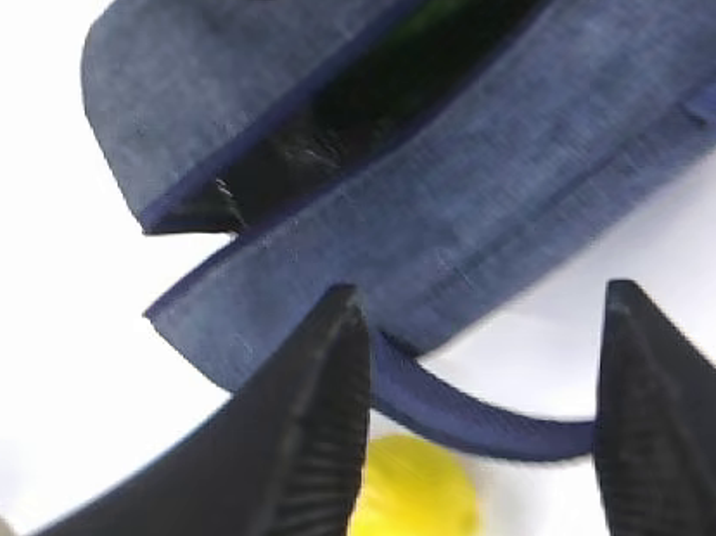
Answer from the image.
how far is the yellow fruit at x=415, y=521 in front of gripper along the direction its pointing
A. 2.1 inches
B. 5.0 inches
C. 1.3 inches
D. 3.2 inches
B.

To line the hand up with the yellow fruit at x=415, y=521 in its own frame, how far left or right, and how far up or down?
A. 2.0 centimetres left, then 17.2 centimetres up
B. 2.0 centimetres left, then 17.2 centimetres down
B.

